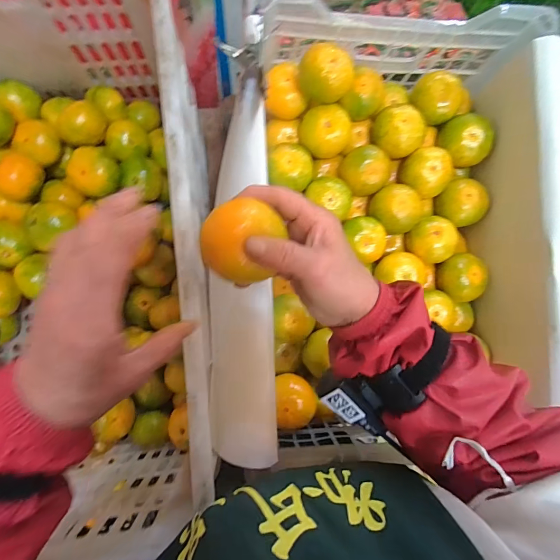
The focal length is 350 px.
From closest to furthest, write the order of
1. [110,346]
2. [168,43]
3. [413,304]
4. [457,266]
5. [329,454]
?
[110,346], [413,304], [168,43], [329,454], [457,266]

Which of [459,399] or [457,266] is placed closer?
[459,399]

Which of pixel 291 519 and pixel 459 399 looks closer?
pixel 291 519

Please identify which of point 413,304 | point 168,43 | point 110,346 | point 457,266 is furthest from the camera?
point 457,266

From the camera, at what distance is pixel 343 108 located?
1.524 feet

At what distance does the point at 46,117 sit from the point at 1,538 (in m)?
0.553

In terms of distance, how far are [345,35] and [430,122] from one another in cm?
16.4

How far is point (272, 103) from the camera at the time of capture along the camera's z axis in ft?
1.542

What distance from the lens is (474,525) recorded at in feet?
0.733

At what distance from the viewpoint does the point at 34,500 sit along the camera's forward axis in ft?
0.711

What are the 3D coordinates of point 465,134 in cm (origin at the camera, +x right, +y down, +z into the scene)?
(25.1, -19.7, 47.1)

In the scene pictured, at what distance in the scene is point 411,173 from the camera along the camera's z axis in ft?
1.546

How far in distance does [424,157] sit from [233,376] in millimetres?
367

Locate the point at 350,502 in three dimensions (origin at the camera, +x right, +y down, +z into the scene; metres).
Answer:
(0.051, 0.161, 0.253)

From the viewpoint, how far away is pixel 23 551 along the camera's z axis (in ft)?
0.695

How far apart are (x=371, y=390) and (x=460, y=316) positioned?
268 mm

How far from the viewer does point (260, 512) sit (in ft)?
0.744

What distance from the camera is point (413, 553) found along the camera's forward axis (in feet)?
0.690

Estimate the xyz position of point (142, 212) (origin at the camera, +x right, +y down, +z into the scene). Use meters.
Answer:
(-0.080, -0.039, 0.201)

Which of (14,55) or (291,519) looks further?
(14,55)

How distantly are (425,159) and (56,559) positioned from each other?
57.2 centimetres

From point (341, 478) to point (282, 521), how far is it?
0.072m

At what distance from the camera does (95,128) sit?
0.510 meters
